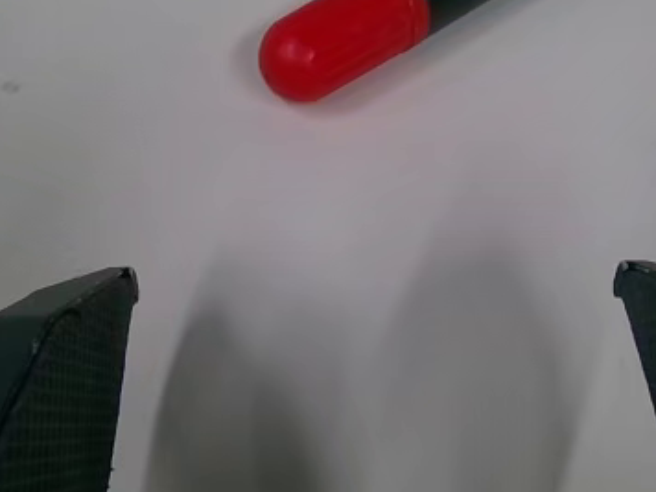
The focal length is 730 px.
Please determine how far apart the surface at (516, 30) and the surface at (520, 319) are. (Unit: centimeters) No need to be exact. 7 cm
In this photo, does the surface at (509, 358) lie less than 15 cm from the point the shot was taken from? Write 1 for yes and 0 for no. 1
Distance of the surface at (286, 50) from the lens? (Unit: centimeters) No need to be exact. 13 cm
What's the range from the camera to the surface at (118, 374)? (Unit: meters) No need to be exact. 0.09 m
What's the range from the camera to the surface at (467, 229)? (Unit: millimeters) 128 mm
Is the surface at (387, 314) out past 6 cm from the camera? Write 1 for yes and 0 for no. 1
